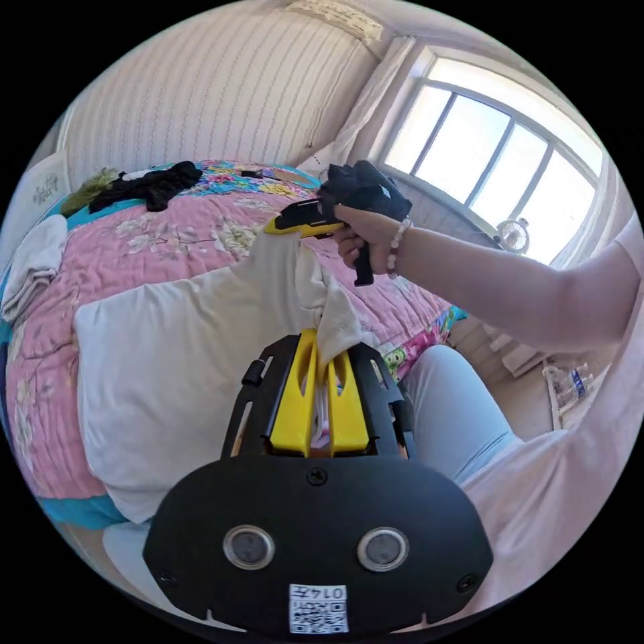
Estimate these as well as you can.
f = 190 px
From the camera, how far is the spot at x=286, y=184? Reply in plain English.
The spot at x=286, y=184 sits 100.0cm from the camera.
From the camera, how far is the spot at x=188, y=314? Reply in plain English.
The spot at x=188, y=314 sits 25.4cm from the camera.
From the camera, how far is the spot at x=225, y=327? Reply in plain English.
The spot at x=225, y=327 sits 26.8cm from the camera.
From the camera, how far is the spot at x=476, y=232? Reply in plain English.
The spot at x=476, y=232 sits 108.6cm from the camera.
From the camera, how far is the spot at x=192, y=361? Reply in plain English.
The spot at x=192, y=361 sits 21.8cm from the camera.
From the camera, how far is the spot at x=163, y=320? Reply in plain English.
The spot at x=163, y=320 sits 22.9cm from the camera.
